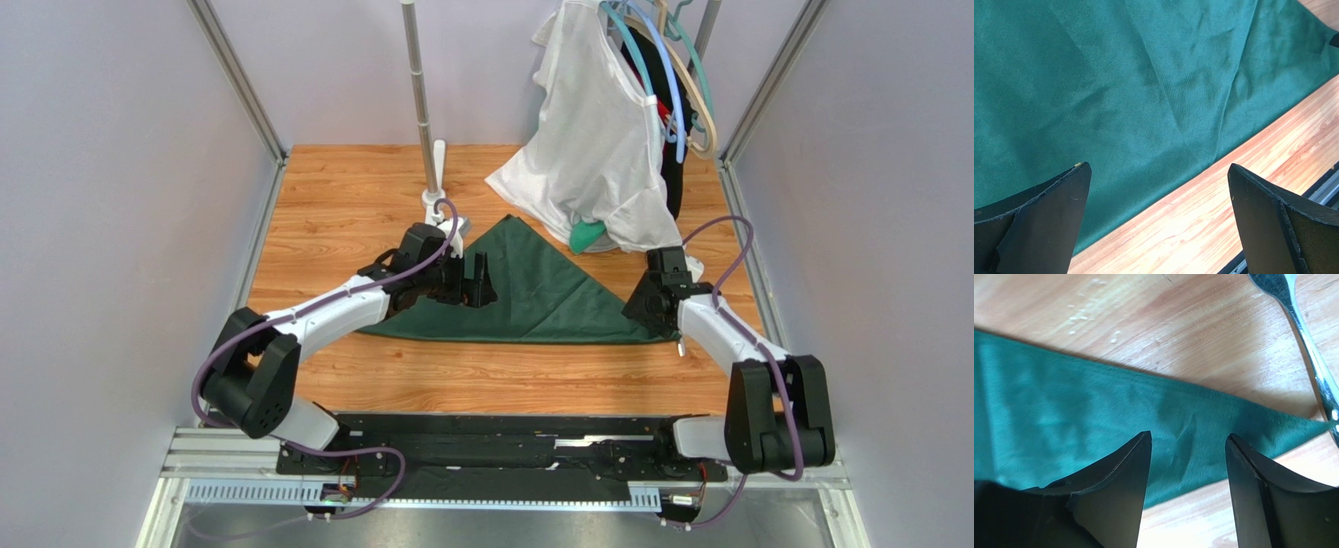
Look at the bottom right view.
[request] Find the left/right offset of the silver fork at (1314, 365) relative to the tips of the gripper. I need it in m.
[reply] Right: 0.07 metres.
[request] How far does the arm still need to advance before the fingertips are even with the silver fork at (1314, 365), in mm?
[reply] 27 millimetres.
